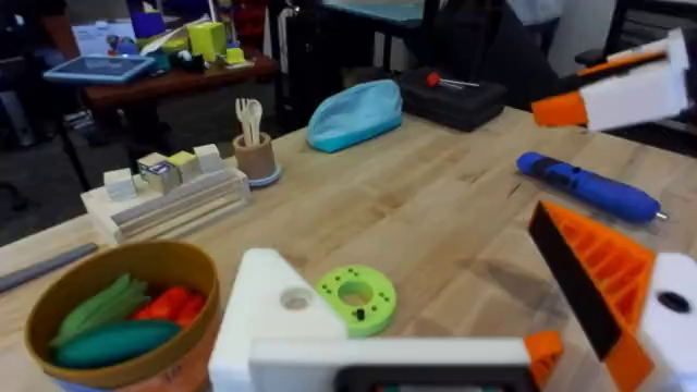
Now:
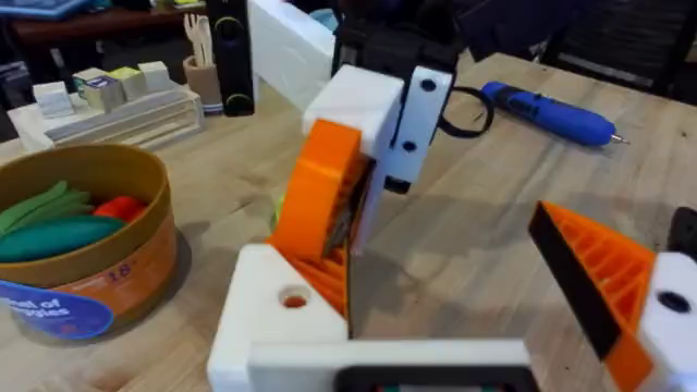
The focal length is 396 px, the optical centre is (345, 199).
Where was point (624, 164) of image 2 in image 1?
[672, 244]
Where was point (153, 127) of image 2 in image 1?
[204, 205]
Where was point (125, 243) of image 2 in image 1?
[179, 347]
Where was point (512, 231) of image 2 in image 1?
[550, 321]
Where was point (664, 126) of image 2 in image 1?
out of view
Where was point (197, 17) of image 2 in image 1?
[247, 101]
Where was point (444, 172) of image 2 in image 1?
[480, 252]
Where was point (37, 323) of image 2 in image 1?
out of view
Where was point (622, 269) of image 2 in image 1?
on the gripper
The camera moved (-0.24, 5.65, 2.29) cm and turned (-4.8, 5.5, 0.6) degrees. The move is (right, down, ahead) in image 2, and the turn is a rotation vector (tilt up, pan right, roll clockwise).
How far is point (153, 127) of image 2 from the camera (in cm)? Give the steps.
Match in image 1: (204, 205)
Lens distortion: small
With the camera's turn undone = (204, 205) rotated by (4.8, -5.5, -0.6) degrees = (159, 173)
Shift in y = 173 - 127 = 46 px
Pixels from centre = 173 - 199 = -26 px
Depth = (focal length × move down - pixels from centre × move ahead) / shift = (396 × 5.65 - (-26) × 2.29) / 46 = (2237.4 - (-59.54)) / 46 = 2296.94 / 46 = 49.9 cm
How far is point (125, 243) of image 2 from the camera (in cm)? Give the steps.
Match in image 1: (179, 347)
Lens distortion: small
With the camera's turn undone = (179, 347) rotated by (4.8, -5.5, -0.6) degrees = (139, 318)
Shift in y = 318 - 243 = 75 px
Pixels from centre = 318 - 199 = 119 px
Depth = (focal length × move down - pixels from centre × move ahead) / shift = (396 × 5.65 - 119 × 2.29) / 75 = (2237.4 - 272.51) / 75 = 1964.89 / 75 = 26.2 cm
